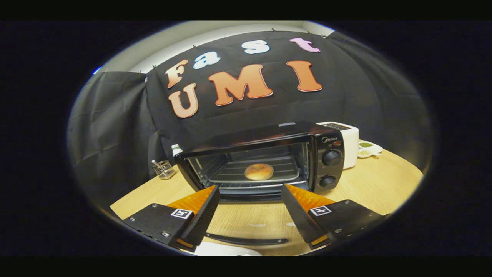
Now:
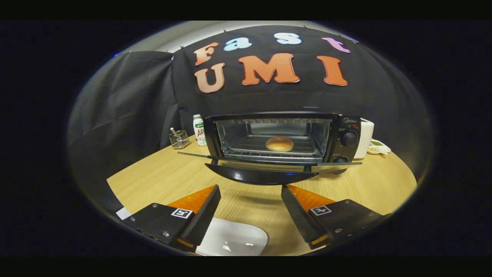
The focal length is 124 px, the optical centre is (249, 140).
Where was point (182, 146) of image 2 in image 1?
[168, 176]
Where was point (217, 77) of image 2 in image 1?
[190, 100]
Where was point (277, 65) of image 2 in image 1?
[248, 80]
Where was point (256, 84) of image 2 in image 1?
[230, 103]
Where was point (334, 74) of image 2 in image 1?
[306, 79]
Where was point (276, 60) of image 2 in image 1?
[246, 73]
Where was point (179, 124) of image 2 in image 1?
[163, 152]
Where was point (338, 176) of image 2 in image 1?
[329, 191]
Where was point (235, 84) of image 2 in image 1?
[210, 105]
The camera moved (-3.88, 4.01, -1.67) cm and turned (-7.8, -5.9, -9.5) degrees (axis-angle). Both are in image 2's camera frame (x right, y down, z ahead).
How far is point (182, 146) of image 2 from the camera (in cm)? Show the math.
Match in image 1: (168, 176)
Lens distortion: too large to triangulate
Estimated depth ≈ 62.7 cm
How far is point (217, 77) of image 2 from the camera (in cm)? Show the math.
Match in image 1: (190, 100)
Lens distortion: too large to triangulate
Estimated depth ≈ 78.8 cm
